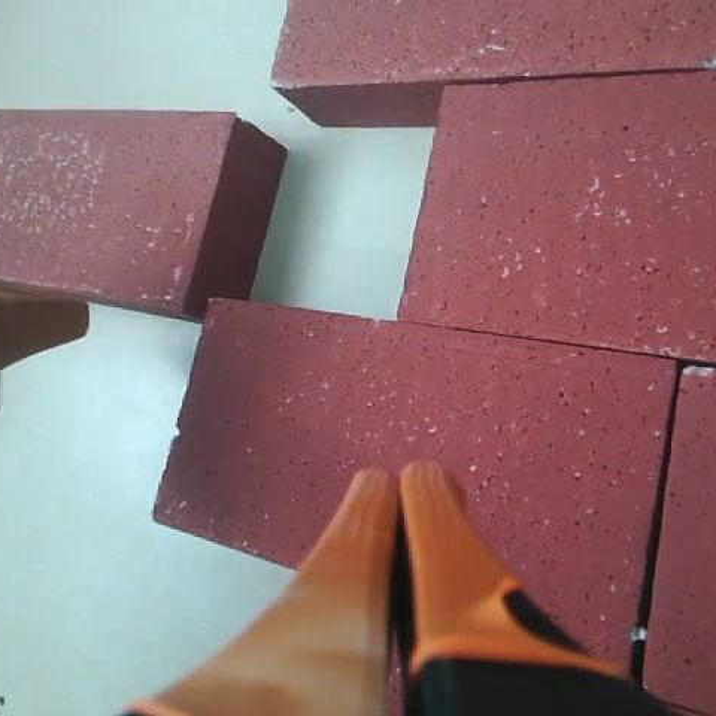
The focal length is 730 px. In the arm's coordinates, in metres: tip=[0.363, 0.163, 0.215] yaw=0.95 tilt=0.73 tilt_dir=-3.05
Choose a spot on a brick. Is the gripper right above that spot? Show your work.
Brick: pixel (134, 209)
Going straight down, the gripper lands at: (642, 491)
Error right in the picture ≈ -0.291 m
Error up in the picture ≈ 0.154 m
Picture right, in the arm's axes = (cos(yaw), sin(yaw)) = (cos(0.95), sin(0.95)) = (0.582, 0.813)
Picture up, in the arm's axes = (-sin(yaw), cos(yaw)) = (-0.813, 0.582)
Move = error right · picture right + error up · picture up = -0.291 · (0.582, 0.813) + 0.154 · (-0.813, 0.582) = (-0.295, -0.147) m
New position = tip + move = (0.363, 0.163) + (-0.295, -0.147) = (0.068, 0.016) m
Length of the move = √((-0.295)² + (-0.147)²) = 0.330 m
Lined up (within 0.02 m)? 0.330 ≥ 0.02, so no
